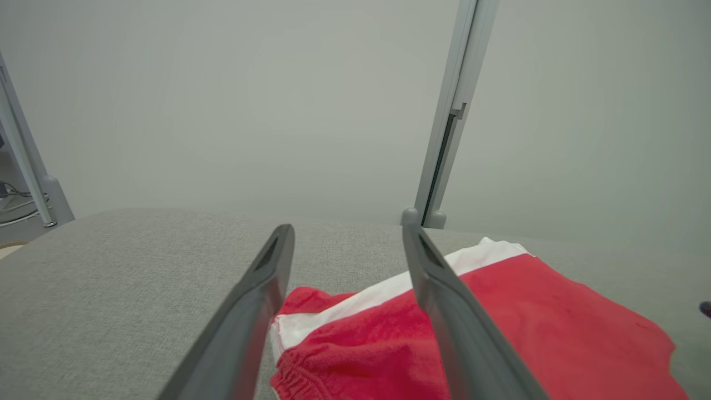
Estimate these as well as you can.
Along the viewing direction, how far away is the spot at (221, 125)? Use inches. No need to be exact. 25 in
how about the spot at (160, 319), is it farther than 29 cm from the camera No
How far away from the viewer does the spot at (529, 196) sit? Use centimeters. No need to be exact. 70 cm
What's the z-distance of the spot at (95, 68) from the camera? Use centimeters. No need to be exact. 56 cm
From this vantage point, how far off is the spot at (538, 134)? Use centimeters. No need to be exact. 62 cm
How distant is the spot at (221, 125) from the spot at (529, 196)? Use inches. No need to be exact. 31 in
